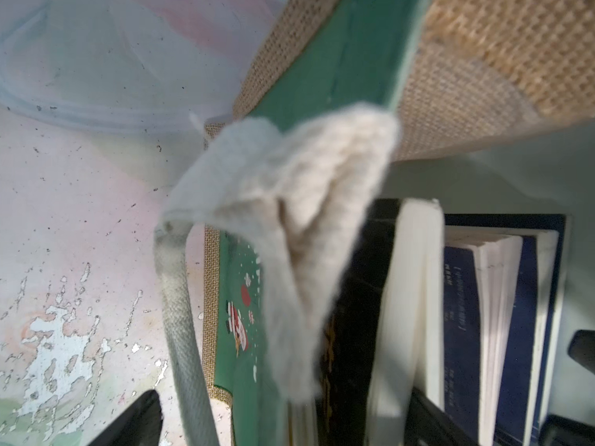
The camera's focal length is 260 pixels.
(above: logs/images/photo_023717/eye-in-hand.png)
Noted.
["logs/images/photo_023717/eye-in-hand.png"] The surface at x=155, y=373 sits 24.2 centimeters from the camera.
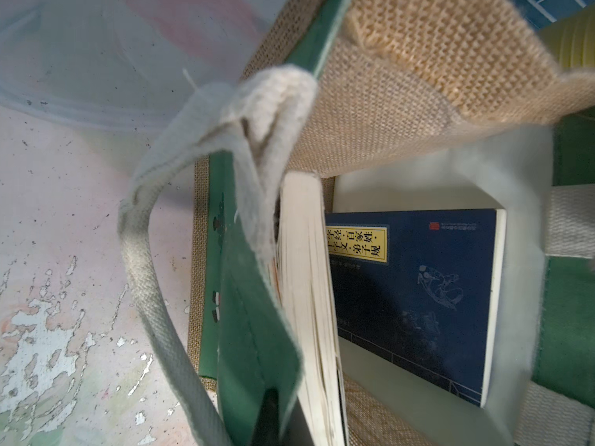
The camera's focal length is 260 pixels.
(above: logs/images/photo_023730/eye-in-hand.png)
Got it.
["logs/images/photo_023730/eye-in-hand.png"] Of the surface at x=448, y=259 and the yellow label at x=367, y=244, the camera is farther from the yellow label at x=367, y=244.
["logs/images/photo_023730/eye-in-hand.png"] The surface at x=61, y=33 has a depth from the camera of 20.3 centimeters.
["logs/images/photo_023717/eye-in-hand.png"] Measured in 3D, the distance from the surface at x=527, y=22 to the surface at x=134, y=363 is 31.3 centimeters.
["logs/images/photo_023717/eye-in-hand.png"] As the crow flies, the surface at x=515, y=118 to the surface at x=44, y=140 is 28.7 centimeters.
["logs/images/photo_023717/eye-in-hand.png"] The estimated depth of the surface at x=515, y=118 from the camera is 8.1 centimeters.
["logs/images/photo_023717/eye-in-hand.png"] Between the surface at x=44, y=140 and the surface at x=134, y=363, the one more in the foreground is the surface at x=44, y=140.
